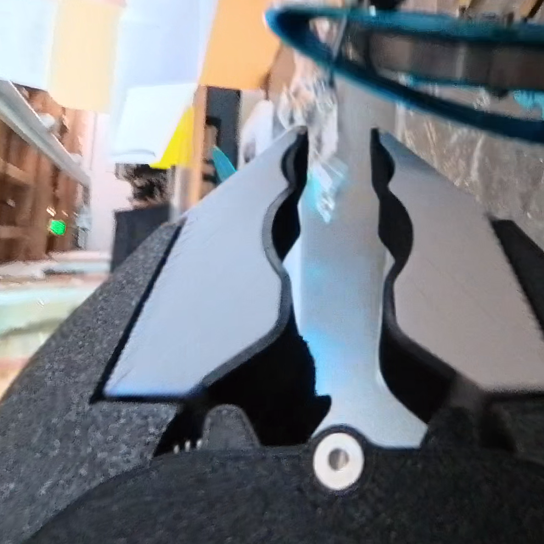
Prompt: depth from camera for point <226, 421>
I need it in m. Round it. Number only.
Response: 0.07

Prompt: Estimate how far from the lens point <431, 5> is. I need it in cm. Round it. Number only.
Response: 22

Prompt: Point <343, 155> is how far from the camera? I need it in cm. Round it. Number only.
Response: 34

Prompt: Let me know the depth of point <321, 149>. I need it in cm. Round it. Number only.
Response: 38

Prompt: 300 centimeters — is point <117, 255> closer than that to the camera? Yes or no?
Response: yes

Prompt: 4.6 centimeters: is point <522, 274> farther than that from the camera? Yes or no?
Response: yes

